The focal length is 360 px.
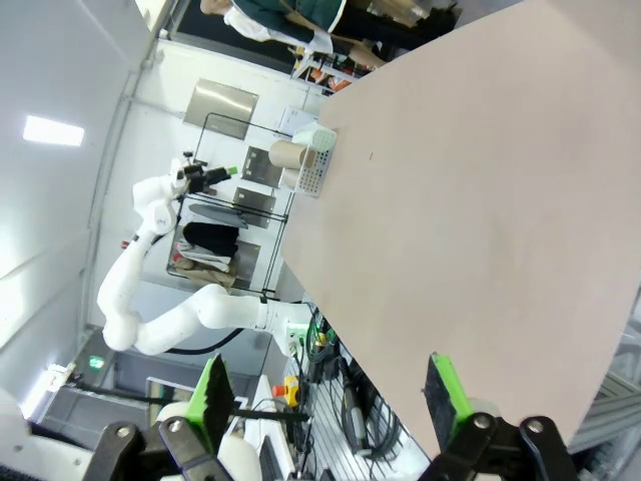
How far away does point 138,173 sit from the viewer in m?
3.87

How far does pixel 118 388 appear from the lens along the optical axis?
14.775 ft

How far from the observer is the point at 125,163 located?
3792 millimetres

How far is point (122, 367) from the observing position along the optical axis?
4466 millimetres

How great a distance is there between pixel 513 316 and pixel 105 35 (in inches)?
134.68

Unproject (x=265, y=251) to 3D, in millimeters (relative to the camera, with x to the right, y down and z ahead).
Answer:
(-706, -37, 4576)

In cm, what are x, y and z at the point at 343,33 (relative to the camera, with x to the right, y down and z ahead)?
(12.9, -134.1, 193.7)

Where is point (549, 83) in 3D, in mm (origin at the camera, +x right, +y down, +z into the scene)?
(251, -188, 315)

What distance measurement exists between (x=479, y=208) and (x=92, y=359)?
186.48 inches

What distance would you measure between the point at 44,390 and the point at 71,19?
3.24 meters

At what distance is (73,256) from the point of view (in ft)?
10.26

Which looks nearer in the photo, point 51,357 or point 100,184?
point 51,357

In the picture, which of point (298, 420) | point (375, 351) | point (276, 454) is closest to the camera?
point (375, 351)

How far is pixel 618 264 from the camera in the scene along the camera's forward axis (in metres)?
0.22

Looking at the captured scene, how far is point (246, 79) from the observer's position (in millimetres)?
4038

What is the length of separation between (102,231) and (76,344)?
1404 mm

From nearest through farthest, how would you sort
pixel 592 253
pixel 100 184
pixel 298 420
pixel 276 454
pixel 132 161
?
1. pixel 592 253
2. pixel 298 420
3. pixel 276 454
4. pixel 100 184
5. pixel 132 161

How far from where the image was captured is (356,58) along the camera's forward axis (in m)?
2.46

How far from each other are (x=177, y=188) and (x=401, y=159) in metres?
0.72

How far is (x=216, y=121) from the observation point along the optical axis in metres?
4.04

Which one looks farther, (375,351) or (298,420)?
(298,420)

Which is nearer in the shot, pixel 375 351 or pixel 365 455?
pixel 375 351

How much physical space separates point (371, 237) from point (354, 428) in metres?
0.41
